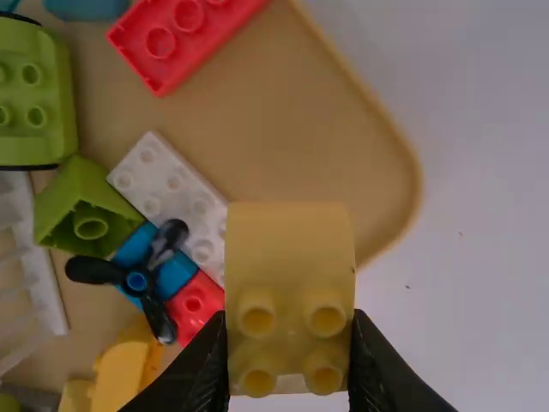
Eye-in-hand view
Q1. Need depth of the wooden tray near (405, 172) from the camera. Tell me briefly.
A1. Maybe 16 cm.

Q2. What is the Euclidean distance between the black propeller near (135, 278) and the white brick near (172, 184)? Answer in a sentence.
A2. The distance is about 5 cm.

Q3. What's the as-the-crow-flies distance from the red brick near (184, 35) to the blue brick near (176, 273)? Tell me briefly.
A3. 10 cm or so.

